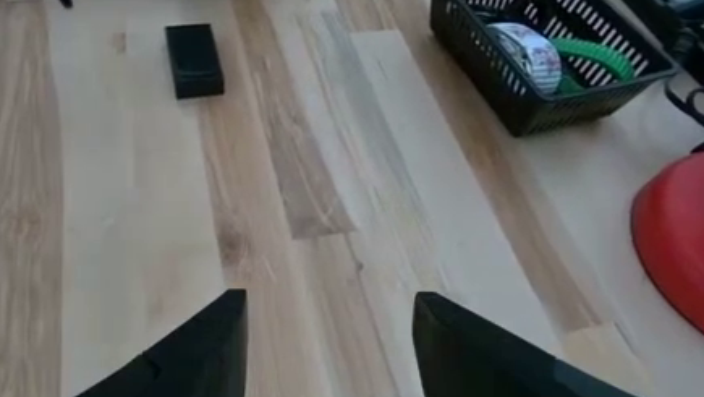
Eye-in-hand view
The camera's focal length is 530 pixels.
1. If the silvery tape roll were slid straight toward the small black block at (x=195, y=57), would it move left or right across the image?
Left
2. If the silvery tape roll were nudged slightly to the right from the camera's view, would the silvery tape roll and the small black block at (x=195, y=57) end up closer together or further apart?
Further apart
